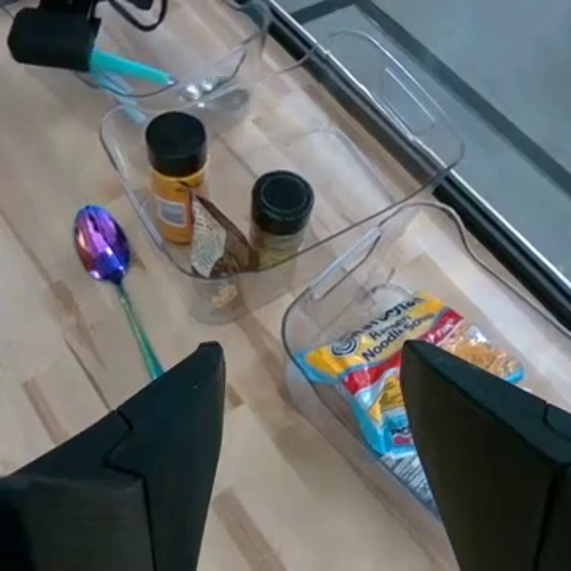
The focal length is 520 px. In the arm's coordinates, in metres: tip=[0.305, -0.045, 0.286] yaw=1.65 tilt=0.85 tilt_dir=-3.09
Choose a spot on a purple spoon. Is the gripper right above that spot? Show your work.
Purple spoon: pixel (99, 238)
Where the gripper would land: (274, 501)
Error right in the picture ~ -0.147 m
Error up in the picture ~ 0.194 m
Picture right, in the arm's axes = (cos(yaw), sin(yaw)) = (cos(1.65), sin(1.65)) = (-0.079, 0.997)
Picture up, in the arm's axes = (-sin(yaw), cos(yaw)) = (-0.997, -0.079)
Move = error right * picture right + error up * picture up = -0.147 * (-0.079, 0.997) + 0.194 * (-0.997, -0.079) = (-0.182, -0.162) m
Target = tip + move = (0.305, -0.045) + (-0.182, -0.162) = (0.123, -0.207) m
Distance to move = sqrt((-0.182)**2 + (-0.162)**2) = 0.244 m
Lined up (within 0.02 m)? 0.244 >= 0.02, so no
